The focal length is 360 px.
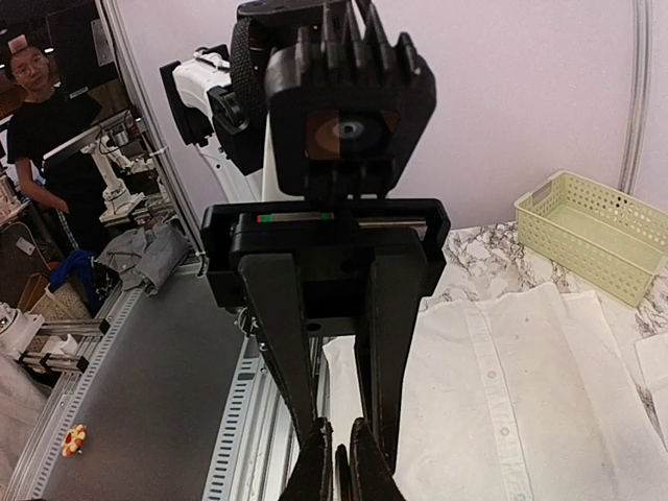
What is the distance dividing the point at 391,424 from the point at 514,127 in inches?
26.36

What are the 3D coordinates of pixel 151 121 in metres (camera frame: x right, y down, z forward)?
(-0.371, -0.257, 0.623)

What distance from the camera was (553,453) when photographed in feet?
1.02

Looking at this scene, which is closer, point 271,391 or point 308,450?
point 308,450

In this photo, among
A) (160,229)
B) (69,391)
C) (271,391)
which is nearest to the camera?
(271,391)

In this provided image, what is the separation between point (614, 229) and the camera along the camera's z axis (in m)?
0.58

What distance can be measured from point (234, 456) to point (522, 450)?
37.0 centimetres

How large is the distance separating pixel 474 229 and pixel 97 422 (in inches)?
32.17

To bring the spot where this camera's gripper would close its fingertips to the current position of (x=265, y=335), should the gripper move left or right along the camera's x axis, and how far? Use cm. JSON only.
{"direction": "left", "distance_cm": 2.4}

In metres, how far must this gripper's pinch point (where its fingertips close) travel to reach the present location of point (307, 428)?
0.01

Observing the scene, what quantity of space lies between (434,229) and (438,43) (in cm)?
53.3

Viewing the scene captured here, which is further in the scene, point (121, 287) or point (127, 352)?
point (121, 287)

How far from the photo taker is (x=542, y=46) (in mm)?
504

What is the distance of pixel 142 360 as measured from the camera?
0.60 metres

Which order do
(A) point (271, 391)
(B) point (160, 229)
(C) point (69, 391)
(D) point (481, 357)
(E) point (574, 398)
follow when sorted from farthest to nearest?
1. (B) point (160, 229)
2. (C) point (69, 391)
3. (A) point (271, 391)
4. (D) point (481, 357)
5. (E) point (574, 398)

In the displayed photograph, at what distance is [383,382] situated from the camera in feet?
0.36

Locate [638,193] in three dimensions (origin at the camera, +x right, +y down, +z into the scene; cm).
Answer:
(69.7, -12.7, 60.7)

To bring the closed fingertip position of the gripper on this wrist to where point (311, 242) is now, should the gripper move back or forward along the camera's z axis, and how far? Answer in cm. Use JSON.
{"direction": "forward", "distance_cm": 3.2}

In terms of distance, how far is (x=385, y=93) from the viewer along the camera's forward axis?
67 mm

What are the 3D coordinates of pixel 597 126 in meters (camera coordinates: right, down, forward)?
(0.554, -0.258, 0.581)

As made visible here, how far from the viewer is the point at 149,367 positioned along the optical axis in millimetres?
579

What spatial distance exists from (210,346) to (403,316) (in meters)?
0.56

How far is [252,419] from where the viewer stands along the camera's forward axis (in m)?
0.47

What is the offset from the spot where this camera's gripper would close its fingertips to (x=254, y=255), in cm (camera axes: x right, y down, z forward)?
(-2.9, -5.1, 2.7)

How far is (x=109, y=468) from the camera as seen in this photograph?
41.2 centimetres

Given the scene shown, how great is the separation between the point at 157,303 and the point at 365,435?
0.78m

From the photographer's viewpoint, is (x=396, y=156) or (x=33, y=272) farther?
(x=33, y=272)
